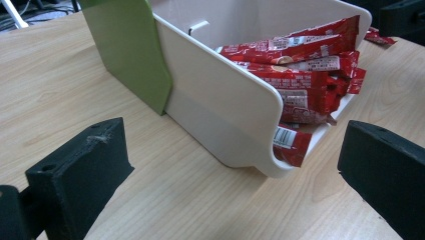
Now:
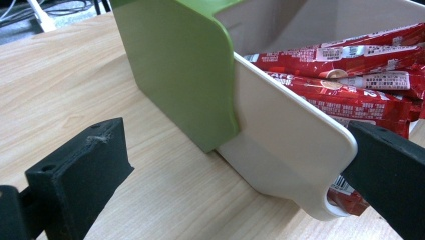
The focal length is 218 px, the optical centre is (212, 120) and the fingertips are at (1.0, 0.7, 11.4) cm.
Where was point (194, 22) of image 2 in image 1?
out of view
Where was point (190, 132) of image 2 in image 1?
[147, 99]
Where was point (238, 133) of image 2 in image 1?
[173, 88]
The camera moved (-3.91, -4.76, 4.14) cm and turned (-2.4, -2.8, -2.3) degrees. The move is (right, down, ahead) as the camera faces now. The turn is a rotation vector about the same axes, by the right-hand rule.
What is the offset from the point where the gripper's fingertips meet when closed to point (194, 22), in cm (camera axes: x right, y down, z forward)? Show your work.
Match in image 1: out of view, so can't triangulate
Depth ≈ 11.0 cm
Right of the camera = (x − centre x) × depth / focal length = (194 − 212) × 11.0 / 218 = -0.9 cm
Down from the camera = (y − centre y) × depth / focal length = (22 − 120) × 11.0 / 218 = -4.9 cm
From the fingertips = (right, down, depth) − fingertips = (-0.9, -4.9, 11.0) − (1.0, 0.7, 11.4) = (-1.9, -5.6, -0.4) cm
Between the fingers? no
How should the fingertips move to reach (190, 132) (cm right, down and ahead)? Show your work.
Match in image 1: (147, 99)
Lens distortion: small
With the camera's turn undone = (147, 99) rotated by (2.4, 2.8, 2.3) degrees = (159, 88)
Disparity in y = 88 − 132 = -44 px
Pixels from centre = 88 − 120 = -32 px
Depth = (focal length × move down − pixels from centre × move ahead) / disparity = (218 × (-4.76) − (-32) × 4.14) / (-44) = (-1037.68 − (-132.48)) / (-44) = -905.2 / (-44) = 20.6 cm
Right of the camera = (x − centre x) × depth / focal length = (190 − 212) × 20.6 / 218 = -2.1 cm
Down from the camera = (y − centre y) × depth / focal length = (132 − 120) × 20.6 / 218 = 1.1 cm
From the fingertips = (right, down, depth) − fingertips = (-2.1, 1.1, 20.6) − (1.0, 0.7, 11.4) = (-3.1, 0.4, 9.2) cm
Between the fingers? no
